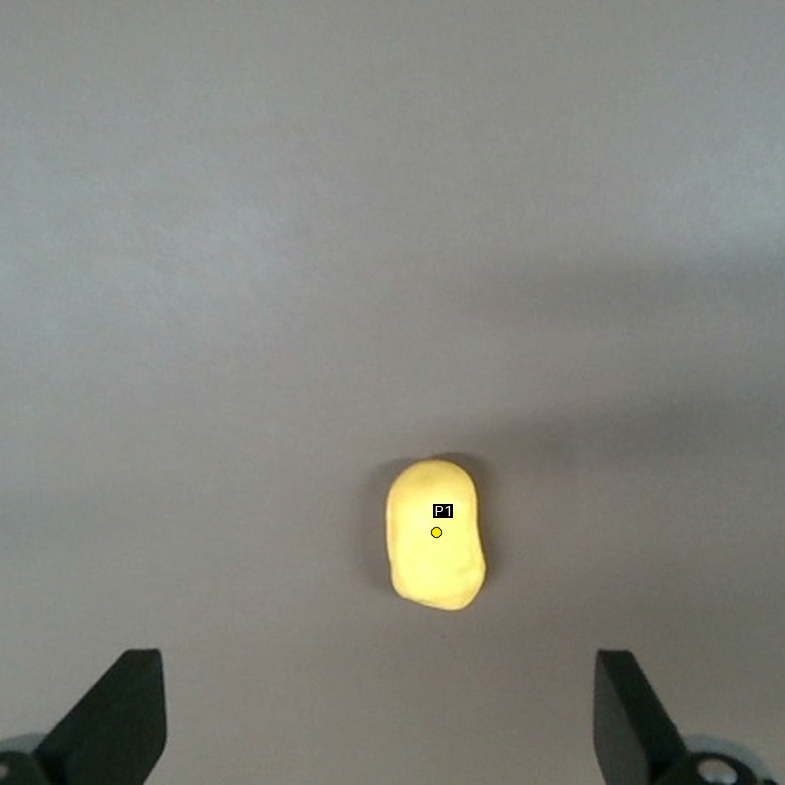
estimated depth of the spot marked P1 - 42 centimeters
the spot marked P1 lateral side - right
